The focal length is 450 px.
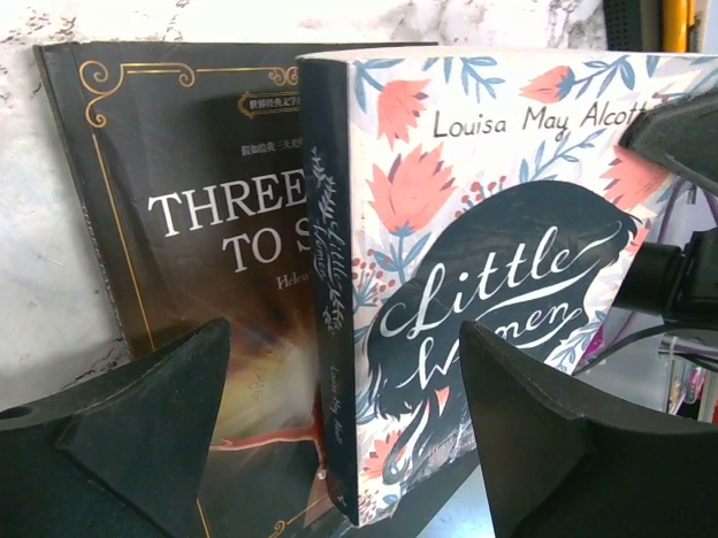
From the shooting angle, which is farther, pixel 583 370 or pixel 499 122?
pixel 583 370

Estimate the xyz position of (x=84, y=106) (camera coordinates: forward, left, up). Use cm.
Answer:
(12.4, 7.5, 4.5)

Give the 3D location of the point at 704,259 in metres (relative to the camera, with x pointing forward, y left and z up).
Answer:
(0.333, -0.260, 0.007)

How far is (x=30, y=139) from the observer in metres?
0.124

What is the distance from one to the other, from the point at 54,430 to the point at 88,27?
0.382ft

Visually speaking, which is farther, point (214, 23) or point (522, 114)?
point (214, 23)

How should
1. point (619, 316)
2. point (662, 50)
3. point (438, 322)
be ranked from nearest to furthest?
point (438, 322), point (662, 50), point (619, 316)

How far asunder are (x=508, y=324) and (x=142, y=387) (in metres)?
0.145

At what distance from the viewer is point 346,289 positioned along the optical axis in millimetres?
136

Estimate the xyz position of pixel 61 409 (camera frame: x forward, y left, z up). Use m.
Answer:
(0.076, 0.051, -0.024)

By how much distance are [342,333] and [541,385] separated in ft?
0.241

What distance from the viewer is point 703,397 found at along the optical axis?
1137mm

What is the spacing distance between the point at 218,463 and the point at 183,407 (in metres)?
0.079

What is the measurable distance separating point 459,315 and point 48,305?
136 millimetres

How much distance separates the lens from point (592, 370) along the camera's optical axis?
466 mm

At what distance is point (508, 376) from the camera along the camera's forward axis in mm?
98

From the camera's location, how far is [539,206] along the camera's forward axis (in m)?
0.156

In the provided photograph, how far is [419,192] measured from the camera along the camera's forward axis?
12.8cm

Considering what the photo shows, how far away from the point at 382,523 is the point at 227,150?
23.2 centimetres

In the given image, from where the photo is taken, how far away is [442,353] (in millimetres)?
177

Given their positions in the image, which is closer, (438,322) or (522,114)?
(522,114)

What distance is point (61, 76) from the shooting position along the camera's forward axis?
11.9 cm

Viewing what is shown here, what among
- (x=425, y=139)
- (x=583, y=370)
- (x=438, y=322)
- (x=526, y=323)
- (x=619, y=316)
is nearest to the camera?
(x=425, y=139)
